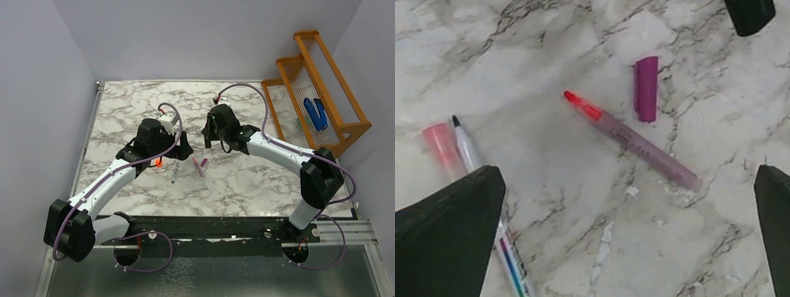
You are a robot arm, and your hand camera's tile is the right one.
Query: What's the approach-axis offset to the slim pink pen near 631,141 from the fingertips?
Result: Close to 9.7 cm.
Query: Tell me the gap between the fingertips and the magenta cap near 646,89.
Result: I'd put it at 15.9 cm.
